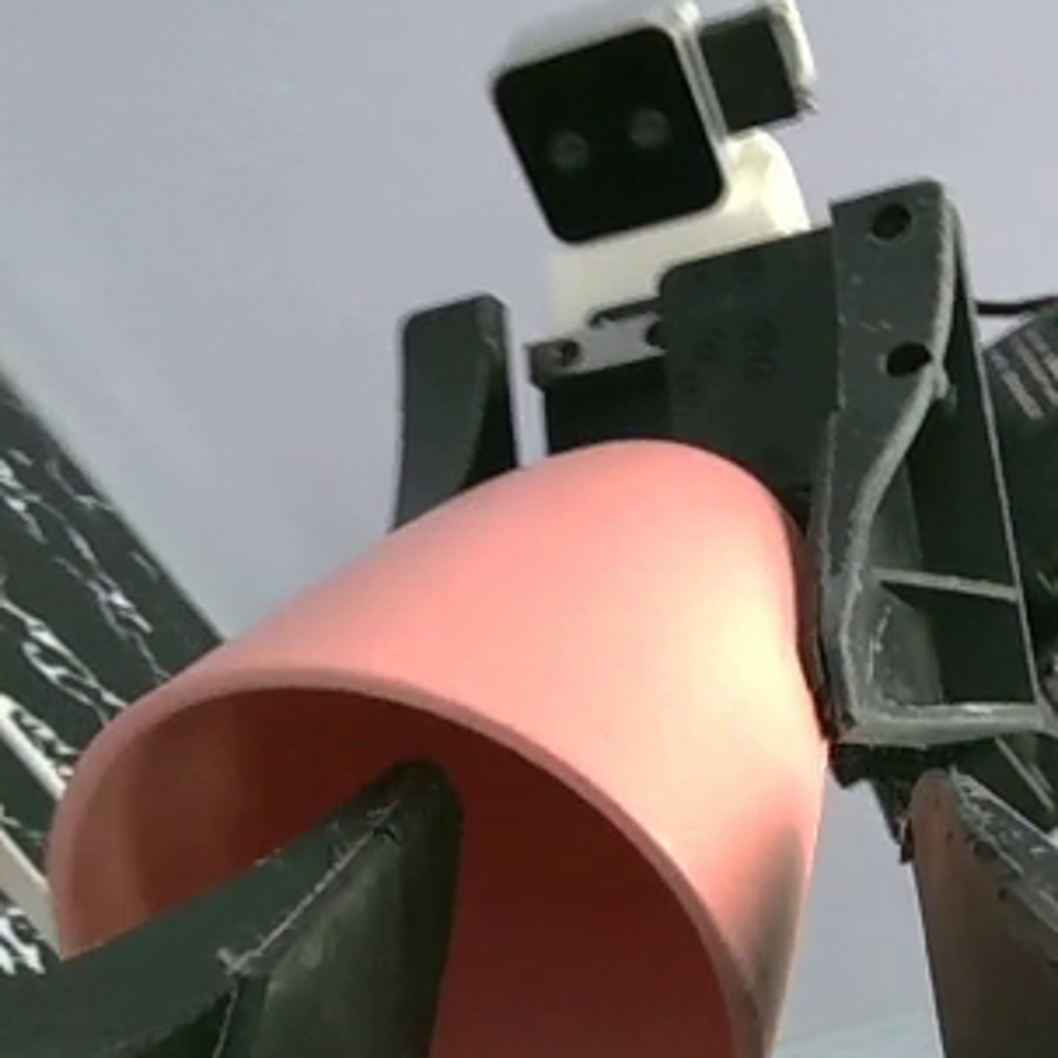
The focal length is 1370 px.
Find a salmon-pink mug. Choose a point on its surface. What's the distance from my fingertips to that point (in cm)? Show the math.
Where the fingertips would meet: pixel (689, 797), depth ≈ 14.9 cm
Salmon-pink mug: pixel (581, 633), depth ≈ 13.4 cm
Ahead = object depth - fingertip depth = 13.4 - 14.9 = -1.5 cm
Right of the fingertips ≈ -1.0 cm
Down from the fingertips ≈ -1.8 cm
Distance = sqrt(ahead^2 + right^2 + down^2) = sqrt((-1.5)^2 + (-1.0)^2 + (-1.8)^2) = 2.5 cm
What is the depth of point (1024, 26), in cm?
69.6
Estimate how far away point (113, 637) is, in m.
0.702
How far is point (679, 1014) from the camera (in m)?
0.154
